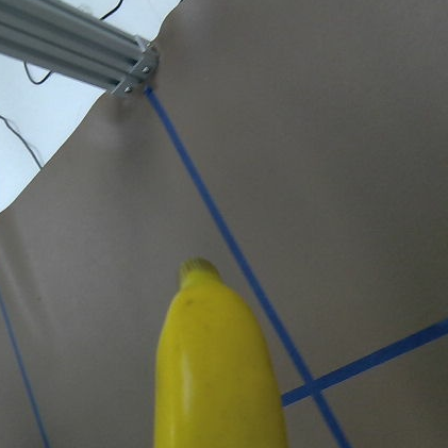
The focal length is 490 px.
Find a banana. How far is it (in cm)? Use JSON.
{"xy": [219, 418], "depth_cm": 12.1}
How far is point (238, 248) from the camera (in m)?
0.469
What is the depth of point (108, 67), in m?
0.525
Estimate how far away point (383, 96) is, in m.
0.392
